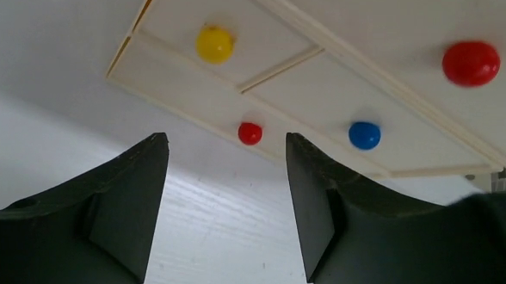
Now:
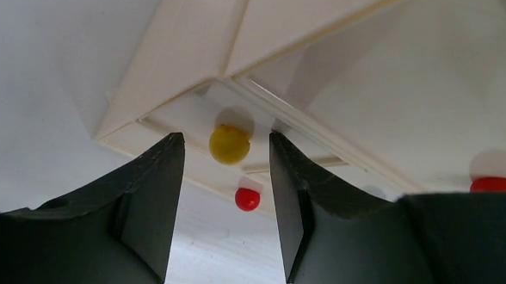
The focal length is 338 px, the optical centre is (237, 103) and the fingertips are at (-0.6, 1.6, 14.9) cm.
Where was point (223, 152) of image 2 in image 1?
[209, 53]
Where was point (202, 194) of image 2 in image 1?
[207, 135]
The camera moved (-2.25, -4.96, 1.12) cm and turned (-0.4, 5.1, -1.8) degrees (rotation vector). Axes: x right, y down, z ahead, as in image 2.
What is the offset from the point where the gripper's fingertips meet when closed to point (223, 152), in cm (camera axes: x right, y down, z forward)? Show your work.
Match in image 1: (209, 53)
Lens distortion: small
Without the rotation = (209, 53) rotated by (0.4, -5.1, 1.8) degrees = (180, 49)
Shift in y = 49 - 152 = -103 px
Pixels from centre = 49 - 103 = -54 px
Depth = (focal length · move down - pixels from centre · move ahead) / shift = (338 · (-4.96) - (-54) · 1.12) / (-103) = (-1676.48 - (-60.48)) / (-103) = -1616 / (-103) = 15.7 cm
Right of the camera = (x - centre x) · depth / focal length = (223 - 237) · 15.7 / 338 = -0.7 cm
Down from the camera = (y - centre y) · depth / focal length = (152 - 103) · 15.7 / 338 = 2.3 cm
Offset = (right, down, depth) - fingertips = (-0.7, 2.3, 15.7) - (-0.6, 1.6, 14.9) = (-0.1, 0.7, 0.8) cm
Would closing now pinch that exact spot? maybe
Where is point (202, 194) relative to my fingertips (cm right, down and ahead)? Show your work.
Match in image 1: (207, 135)
Lens distortion: small
Without the rotation = (207, 135) rotated by (0.4, -5.1, 1.8) degrees = (175, 132)
Shift in y = 132 - 194 = -62 px
Pixels from centre = 132 - 103 = 29 px
Depth = (focal length · move down - pixels from centre · move ahead) / shift = (338 · (-4.96) - 29 · 1.12) / (-62) = (-1676.48 - 32.48) / (-62) = -1708.96 / (-62) = 27.6 cm
Right of the camera = (x - centre x) · depth / focal length = (202 - 237) · 27.6 / 338 = -2.9 cm
Down from the camera = (y - centre y) · depth / focal length = (194 - 103) · 27.6 / 338 = 7.4 cm
Offset = (right, down, depth) - fingertips = (-2.9, 7.4, 27.6) - (-0.6, 1.6, 14.9) = (-2.3, 5.8, 12.7) cm
Would closing now pinch that exact spot? no
